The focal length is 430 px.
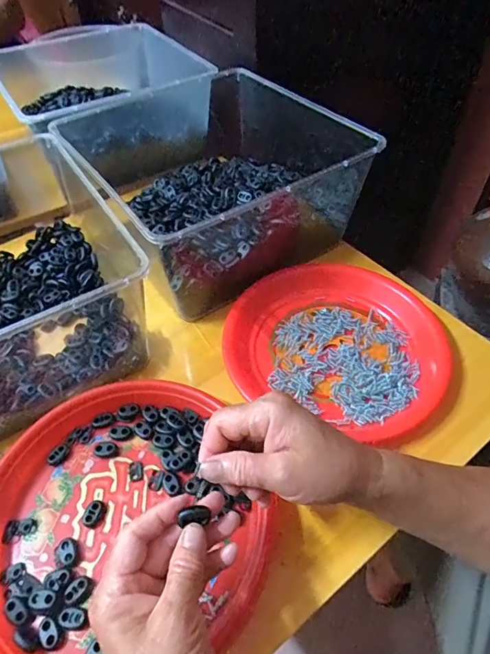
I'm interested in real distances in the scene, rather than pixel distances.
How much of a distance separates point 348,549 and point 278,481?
0.134 m

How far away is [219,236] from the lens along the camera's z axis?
1.554ft

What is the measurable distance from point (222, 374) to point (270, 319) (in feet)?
0.302

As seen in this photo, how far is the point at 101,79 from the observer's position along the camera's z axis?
84.7 centimetres

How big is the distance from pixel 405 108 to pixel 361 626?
3.026ft

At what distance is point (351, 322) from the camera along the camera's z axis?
1.607 feet

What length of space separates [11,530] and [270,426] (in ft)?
0.833

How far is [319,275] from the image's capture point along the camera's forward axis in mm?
525

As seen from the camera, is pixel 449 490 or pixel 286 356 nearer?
pixel 449 490

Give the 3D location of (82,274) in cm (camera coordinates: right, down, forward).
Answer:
(-20.2, -6.5, 52.9)

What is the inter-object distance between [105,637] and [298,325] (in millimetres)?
341

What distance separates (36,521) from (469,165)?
102.7cm

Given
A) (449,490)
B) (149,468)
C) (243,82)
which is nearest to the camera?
(449,490)

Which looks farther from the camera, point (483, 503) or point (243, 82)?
point (243, 82)

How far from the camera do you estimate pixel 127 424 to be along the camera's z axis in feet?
1.359

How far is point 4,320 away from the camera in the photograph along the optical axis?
0.490 m

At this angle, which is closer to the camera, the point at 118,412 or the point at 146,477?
the point at 146,477

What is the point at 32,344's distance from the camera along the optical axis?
47.9 cm

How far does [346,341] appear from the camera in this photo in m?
0.475

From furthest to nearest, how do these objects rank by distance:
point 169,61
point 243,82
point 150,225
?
point 169,61 → point 243,82 → point 150,225

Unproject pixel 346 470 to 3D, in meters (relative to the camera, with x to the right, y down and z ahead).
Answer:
(0.064, 0.089, 0.266)

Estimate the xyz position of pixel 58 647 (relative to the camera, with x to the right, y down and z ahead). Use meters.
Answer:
(-0.135, 0.232, 0.309)

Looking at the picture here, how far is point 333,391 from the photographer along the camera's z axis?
1.427 feet
